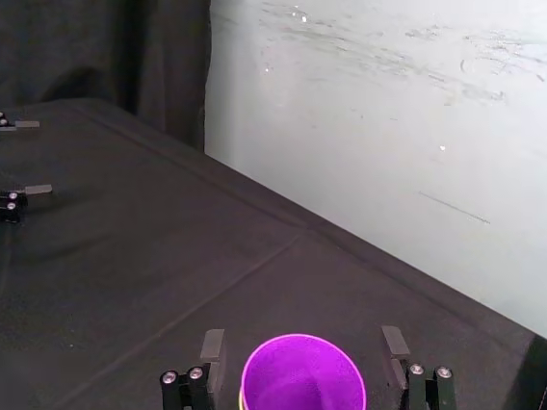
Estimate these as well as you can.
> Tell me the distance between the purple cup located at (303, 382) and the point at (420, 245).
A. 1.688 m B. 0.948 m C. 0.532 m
C.
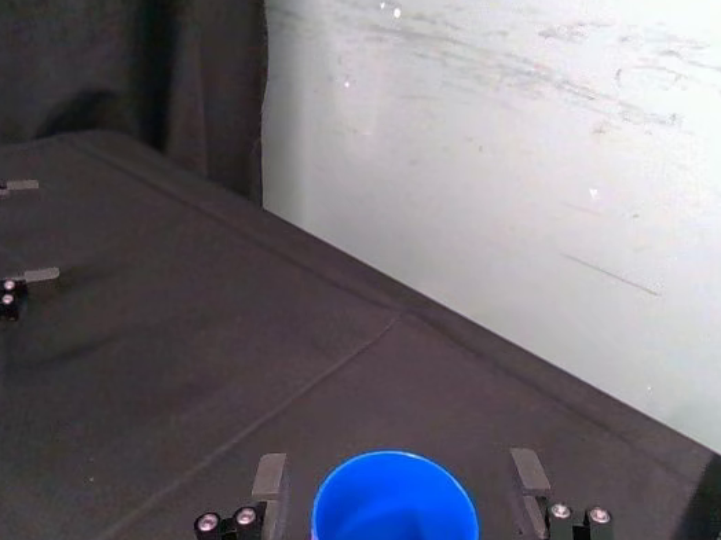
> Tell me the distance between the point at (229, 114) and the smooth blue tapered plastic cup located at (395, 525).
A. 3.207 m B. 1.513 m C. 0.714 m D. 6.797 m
C.
